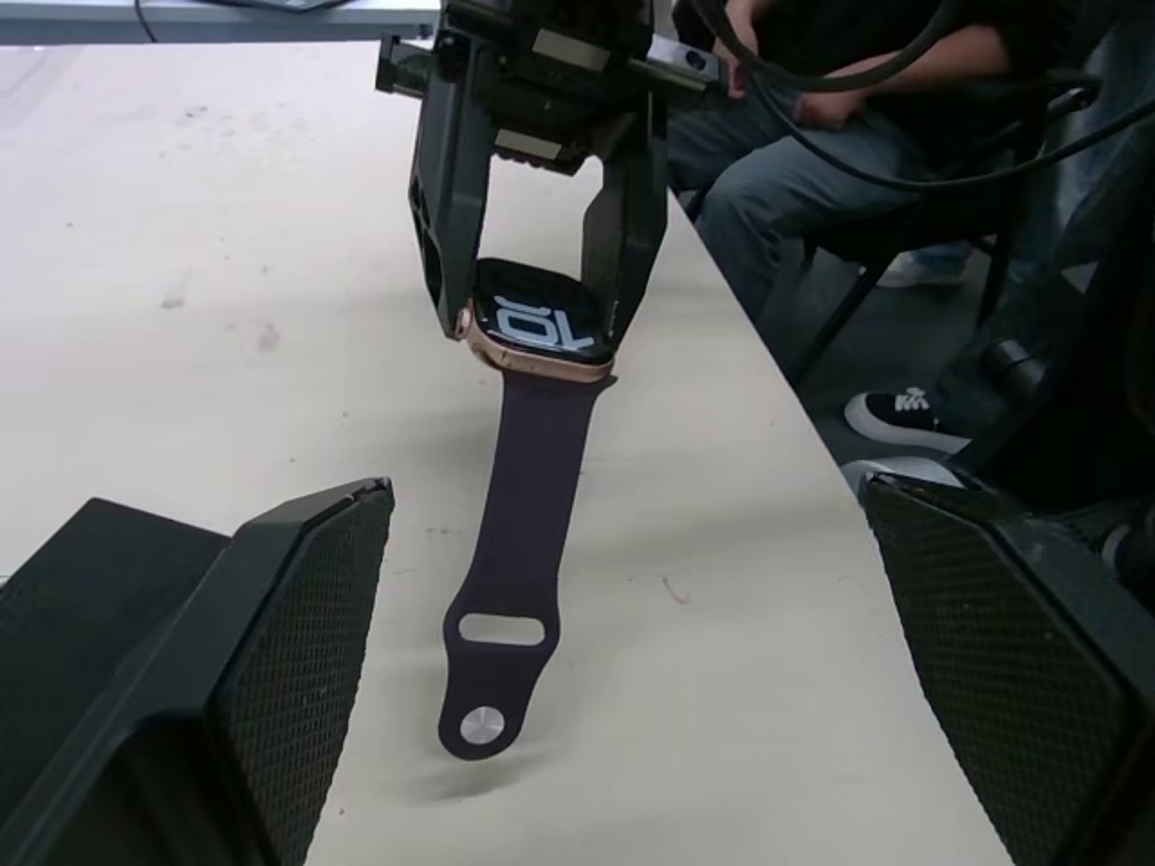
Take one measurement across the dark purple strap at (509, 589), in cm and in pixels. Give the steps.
Actual size ≈ 8.9 cm
Edge pixels: (476, 759), (550, 380)
Size in the image = √((550 − 476)² + (759 − 380)²) = 386 px
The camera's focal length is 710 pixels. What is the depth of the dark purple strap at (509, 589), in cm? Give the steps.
Distance = focal length × actual size / size in the image = 710 × 8.9 / 386 = 16.4 cm
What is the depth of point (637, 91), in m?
0.187
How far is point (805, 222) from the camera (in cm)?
93.7
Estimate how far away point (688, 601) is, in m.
0.211
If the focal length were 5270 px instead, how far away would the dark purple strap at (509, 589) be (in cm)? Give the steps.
Distance = focal length × actual size / size in the image = 5270 × 8.9 / 386 = 121.5 cm
